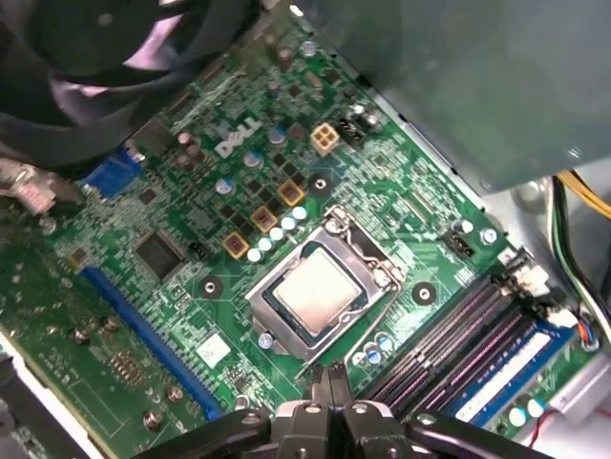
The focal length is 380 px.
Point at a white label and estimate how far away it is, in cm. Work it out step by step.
Location: (215, 348)
Edge pixels: (203, 359), (224, 340)
Size in the image = sqrt((224 - 203)^2 + (359 - 340)^2) = 28 px
True size: about 1.4 cm
Distance from the camera = focal length * true size / size in the image = 380 * 1.4 / 28 = 19.0 cm
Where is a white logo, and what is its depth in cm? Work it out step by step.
Location: (236, 139)
Edge pixels: (219, 154), (256, 120)
Size in the image = sqrt((256 - 219)^2 + (154 - 120)^2) = 50 px
True size: about 2.6 cm
Distance from the camera = focal length * true size / size in the image = 380 * 2.6 / 50 = 19.8 cm
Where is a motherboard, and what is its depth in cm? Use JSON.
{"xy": [270, 234], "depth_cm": 18.3}
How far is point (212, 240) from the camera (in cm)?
19.0
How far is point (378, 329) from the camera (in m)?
0.19
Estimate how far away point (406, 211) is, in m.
0.19
